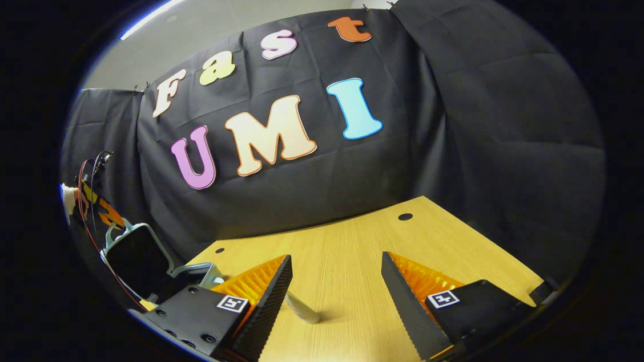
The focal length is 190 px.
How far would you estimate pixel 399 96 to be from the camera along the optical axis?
0.663 metres

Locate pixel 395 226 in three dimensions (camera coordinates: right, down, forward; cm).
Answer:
(25.6, 18.4, 58.4)

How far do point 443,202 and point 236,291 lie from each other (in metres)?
0.916

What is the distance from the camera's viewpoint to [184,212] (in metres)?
0.833

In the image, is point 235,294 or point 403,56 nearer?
point 235,294

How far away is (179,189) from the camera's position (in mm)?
808

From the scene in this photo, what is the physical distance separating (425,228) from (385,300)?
1.008ft

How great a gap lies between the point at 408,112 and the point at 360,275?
720mm

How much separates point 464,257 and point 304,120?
0.781 m

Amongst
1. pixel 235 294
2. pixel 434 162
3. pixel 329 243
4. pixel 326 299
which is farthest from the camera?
pixel 434 162

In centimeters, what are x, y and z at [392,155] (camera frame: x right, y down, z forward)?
(29.1, -12.0, 71.0)

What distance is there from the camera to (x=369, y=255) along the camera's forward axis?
484 millimetres

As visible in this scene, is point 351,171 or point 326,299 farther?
point 351,171

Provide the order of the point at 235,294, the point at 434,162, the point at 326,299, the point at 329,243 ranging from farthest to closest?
the point at 434,162 → the point at 329,243 → the point at 326,299 → the point at 235,294

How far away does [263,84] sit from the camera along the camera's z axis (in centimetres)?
73.3

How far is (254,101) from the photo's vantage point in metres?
0.740

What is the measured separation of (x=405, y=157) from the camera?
712mm

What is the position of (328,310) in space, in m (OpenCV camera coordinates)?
(0.008, 0.330, 0.313)

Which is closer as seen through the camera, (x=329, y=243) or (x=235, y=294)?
(x=235, y=294)

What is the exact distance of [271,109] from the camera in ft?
2.435

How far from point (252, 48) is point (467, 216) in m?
1.554

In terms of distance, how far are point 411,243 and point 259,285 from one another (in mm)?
490

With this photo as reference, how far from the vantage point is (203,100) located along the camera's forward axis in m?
0.744
